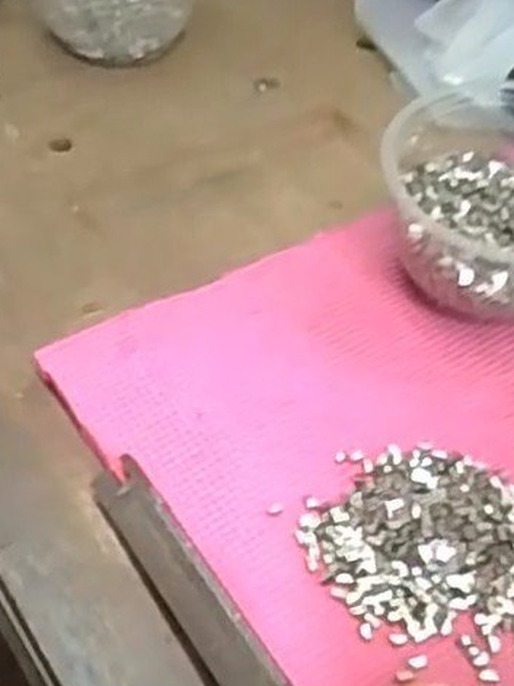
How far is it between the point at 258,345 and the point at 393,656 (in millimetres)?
150

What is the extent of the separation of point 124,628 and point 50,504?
6.1cm

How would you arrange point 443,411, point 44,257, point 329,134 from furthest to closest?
point 329,134 → point 44,257 → point 443,411

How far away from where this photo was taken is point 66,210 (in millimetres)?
498

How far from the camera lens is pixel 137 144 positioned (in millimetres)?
530

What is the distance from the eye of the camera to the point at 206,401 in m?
0.410

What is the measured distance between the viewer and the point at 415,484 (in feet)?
1.257

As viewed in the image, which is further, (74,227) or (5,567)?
(74,227)

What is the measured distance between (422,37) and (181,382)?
0.981 feet

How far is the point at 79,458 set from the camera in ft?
1.309

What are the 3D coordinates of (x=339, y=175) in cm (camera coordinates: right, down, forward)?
(4.3, -8.8, 53.0)

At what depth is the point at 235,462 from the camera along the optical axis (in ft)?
1.288

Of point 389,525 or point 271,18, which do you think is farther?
point 271,18

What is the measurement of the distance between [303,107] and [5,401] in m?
0.263

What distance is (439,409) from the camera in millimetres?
421

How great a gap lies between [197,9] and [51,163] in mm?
157

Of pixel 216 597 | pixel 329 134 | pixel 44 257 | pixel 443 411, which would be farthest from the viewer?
pixel 329 134

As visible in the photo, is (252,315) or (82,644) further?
(252,315)

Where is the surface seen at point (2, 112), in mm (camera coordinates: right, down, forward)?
(-141, -126, 544)

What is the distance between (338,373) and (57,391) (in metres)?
0.122

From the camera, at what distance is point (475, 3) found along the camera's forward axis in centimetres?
62.4

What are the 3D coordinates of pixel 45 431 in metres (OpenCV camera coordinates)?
(-0.090, 0.038, 0.407)

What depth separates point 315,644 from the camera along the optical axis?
1.133 feet
